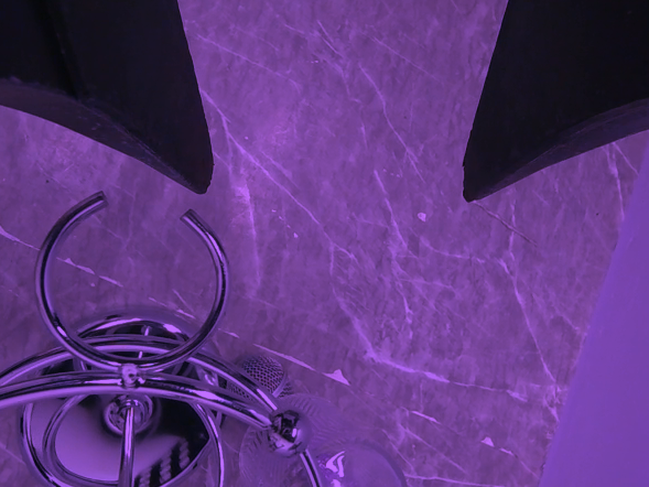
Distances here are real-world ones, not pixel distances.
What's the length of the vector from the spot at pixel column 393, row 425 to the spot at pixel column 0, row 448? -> 32.2 cm
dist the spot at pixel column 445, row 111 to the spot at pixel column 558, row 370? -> 32.5 cm
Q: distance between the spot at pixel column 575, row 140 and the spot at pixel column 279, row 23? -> 35.7 cm
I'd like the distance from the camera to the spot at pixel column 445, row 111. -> 45.1 cm
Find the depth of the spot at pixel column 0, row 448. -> 30.6 cm
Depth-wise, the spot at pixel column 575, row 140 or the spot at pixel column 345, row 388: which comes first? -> the spot at pixel column 575, row 140
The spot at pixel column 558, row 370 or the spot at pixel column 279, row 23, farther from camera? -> the spot at pixel column 558, row 370
